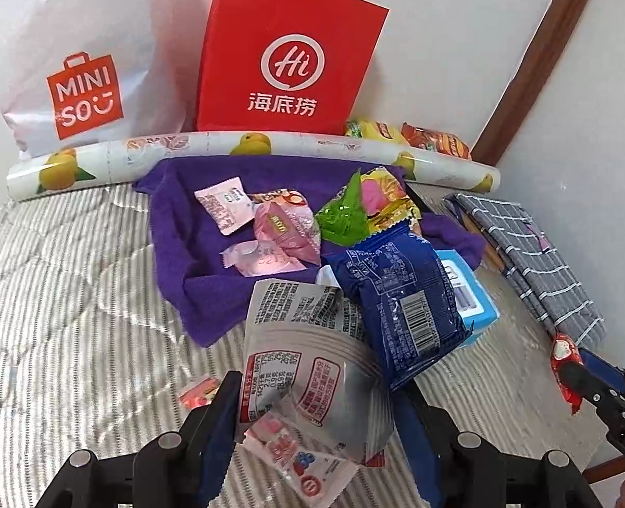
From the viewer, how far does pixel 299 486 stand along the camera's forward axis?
0.15 metres

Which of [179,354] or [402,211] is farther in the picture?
[402,211]

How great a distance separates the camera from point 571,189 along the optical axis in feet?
1.78

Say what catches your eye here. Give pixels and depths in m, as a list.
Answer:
- dark blue packet (402,299): 0.109 m
- grey-white snack packet (303,346): 0.098 m
- small pink-and-white packet (309,461): 0.164 m

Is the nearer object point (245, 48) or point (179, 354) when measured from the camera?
point (179, 354)

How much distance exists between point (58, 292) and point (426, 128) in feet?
2.42

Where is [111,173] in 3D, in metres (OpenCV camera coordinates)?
(-0.238, -0.104, 0.321)

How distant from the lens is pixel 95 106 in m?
0.28

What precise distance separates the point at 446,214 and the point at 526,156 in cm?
38.8

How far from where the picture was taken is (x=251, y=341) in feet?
0.34

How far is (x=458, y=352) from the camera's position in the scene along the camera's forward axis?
28.9 centimetres

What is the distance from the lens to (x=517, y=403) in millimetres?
258

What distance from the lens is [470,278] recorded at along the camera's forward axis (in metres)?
0.28

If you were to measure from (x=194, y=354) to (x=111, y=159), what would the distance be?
0.26 metres

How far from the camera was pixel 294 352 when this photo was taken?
0.10 metres

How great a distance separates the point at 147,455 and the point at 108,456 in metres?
0.15

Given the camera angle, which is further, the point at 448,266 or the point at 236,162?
the point at 236,162

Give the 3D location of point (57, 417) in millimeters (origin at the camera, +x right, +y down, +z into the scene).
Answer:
(-184, 107, 151)
